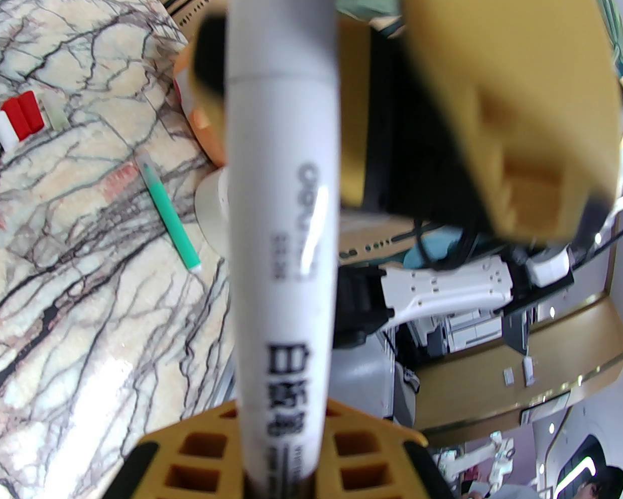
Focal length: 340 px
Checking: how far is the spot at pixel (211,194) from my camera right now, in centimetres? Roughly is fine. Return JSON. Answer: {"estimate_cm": 36}
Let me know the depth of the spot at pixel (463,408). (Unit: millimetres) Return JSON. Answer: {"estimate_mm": 2603}
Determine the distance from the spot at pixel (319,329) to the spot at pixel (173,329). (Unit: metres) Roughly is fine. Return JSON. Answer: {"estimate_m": 0.28}
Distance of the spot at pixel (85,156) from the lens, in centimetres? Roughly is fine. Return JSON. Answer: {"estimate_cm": 24}
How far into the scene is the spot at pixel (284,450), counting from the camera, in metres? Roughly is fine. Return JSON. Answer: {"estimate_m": 0.05}
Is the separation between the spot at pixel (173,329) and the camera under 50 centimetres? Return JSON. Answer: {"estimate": true}
